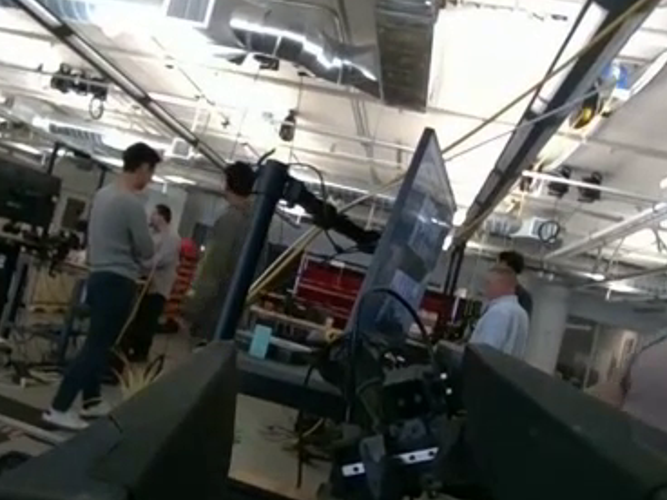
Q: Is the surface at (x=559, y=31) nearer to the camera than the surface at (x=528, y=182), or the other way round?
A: The surface at (x=559, y=31)
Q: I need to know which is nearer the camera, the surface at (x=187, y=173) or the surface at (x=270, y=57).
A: The surface at (x=270, y=57)
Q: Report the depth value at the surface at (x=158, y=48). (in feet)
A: 14.2 feet
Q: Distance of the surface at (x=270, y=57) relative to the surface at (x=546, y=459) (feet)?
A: 12.4 feet
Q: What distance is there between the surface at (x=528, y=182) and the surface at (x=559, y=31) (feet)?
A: 5.1 feet
